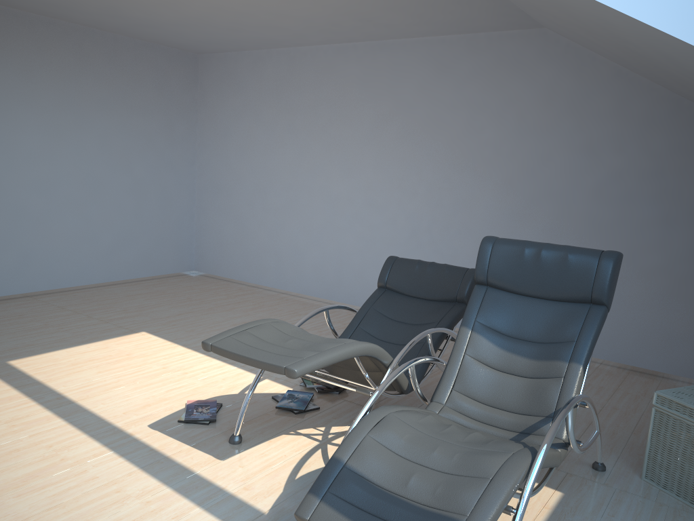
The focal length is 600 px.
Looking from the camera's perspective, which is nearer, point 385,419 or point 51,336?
point 385,419

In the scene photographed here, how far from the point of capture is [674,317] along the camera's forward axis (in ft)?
16.5

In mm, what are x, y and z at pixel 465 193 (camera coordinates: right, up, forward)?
(1176, 671, 5978)

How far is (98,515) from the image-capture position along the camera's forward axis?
105 inches

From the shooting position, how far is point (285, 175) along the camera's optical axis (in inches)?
286

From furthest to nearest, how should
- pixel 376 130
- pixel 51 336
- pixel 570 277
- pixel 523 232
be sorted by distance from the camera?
pixel 376 130 > pixel 523 232 > pixel 51 336 > pixel 570 277

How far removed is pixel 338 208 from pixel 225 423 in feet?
11.9

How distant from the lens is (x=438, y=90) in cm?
604

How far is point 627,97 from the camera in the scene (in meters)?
5.07

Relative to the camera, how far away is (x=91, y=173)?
6.90 meters

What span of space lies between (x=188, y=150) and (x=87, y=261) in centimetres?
200

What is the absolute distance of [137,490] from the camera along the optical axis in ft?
9.46

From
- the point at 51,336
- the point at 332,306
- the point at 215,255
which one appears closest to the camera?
the point at 332,306

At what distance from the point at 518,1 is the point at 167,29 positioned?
3915 mm

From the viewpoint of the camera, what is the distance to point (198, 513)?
8.93ft

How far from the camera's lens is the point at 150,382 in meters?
4.25

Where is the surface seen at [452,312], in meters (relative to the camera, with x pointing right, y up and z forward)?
(0.70, -0.34, 4.00)

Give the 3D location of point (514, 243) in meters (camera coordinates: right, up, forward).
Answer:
(0.93, 0.09, 3.34)

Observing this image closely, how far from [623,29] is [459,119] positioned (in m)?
3.08

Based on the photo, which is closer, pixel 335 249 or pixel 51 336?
pixel 51 336

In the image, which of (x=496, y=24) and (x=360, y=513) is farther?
(x=496, y=24)

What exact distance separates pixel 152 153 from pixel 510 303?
5.64m

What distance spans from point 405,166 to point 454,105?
0.80 metres
